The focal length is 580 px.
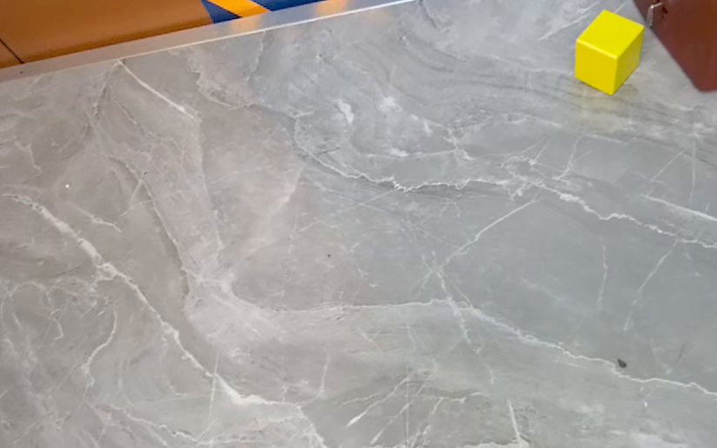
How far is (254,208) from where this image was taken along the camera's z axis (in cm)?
40.8

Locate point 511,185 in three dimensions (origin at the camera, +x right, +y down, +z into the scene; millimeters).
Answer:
(96, -21, 357)

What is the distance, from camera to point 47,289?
426 millimetres

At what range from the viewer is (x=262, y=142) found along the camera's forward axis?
1.443ft

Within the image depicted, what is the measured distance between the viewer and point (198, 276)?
1.286 ft

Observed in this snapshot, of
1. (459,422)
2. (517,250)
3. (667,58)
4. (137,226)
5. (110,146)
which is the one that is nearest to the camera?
(459,422)

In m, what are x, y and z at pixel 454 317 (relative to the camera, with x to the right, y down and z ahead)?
(0.055, 0.050, 0.322)

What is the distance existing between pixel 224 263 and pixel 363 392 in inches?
5.25

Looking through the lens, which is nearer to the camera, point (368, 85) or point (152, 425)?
point (152, 425)

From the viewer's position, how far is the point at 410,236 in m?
0.36

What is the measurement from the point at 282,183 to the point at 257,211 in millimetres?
25

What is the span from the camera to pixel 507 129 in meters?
0.38

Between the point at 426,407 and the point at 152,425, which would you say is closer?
the point at 426,407

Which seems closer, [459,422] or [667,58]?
[459,422]

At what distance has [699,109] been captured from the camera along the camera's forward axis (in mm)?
347

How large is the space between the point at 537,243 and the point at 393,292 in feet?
0.29

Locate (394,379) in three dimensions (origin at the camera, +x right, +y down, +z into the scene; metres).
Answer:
(0.020, 0.080, 0.313)

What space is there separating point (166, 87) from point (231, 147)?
0.10 metres

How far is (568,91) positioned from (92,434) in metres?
0.36

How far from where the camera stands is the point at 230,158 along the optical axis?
1.446 ft

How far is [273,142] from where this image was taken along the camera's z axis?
437 mm

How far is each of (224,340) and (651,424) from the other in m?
0.24

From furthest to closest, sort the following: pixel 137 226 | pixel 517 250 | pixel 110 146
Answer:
1. pixel 110 146
2. pixel 137 226
3. pixel 517 250
